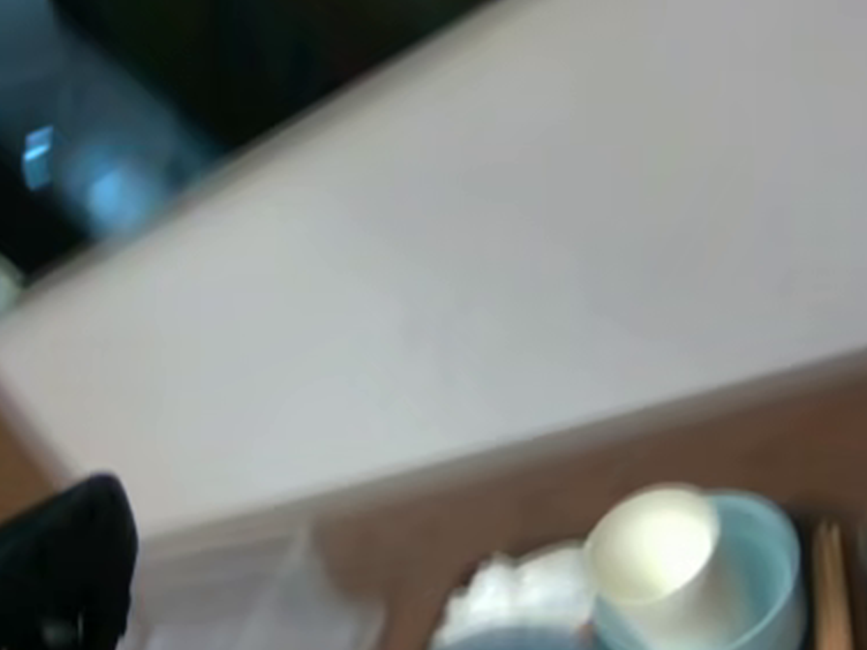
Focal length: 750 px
Robot self-check: advance 0.1 metres in gripper direction; still short of the light blue bowl located at (759, 538)?
Answer:
yes
Along the direction of approach, how far does the white cup lie ahead of the tips? No need to be exact.
Answer:
0.23 metres
To center the light blue bowl located at (759, 538) on the gripper's axis, what sideways and vertical motion is required? No need to be exact.
Answer:
right: 0.15 metres, down: 0.24 metres
